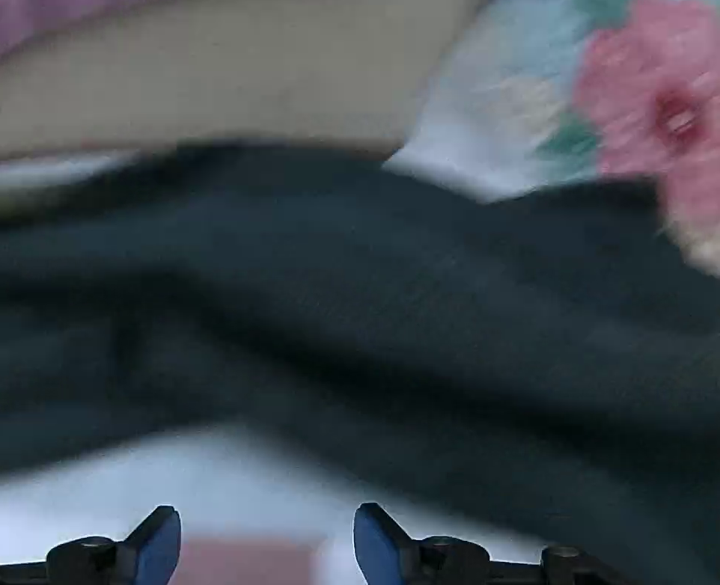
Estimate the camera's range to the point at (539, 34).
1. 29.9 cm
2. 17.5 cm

1

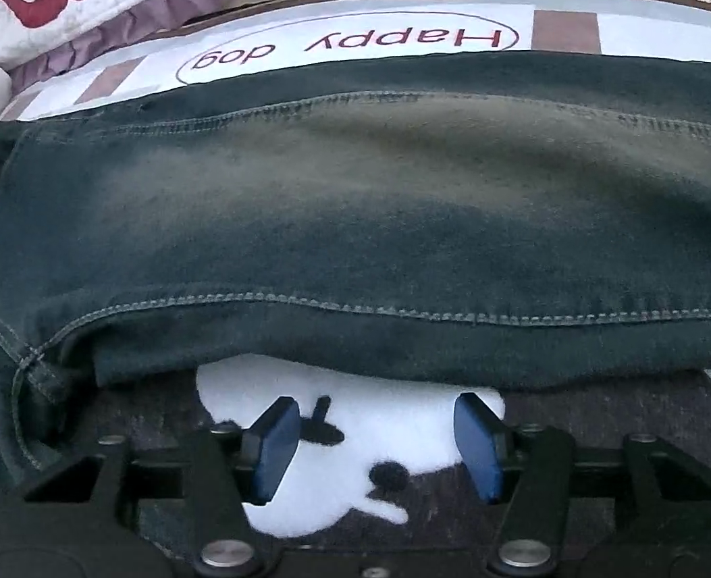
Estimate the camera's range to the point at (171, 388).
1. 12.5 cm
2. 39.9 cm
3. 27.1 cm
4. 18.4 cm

4

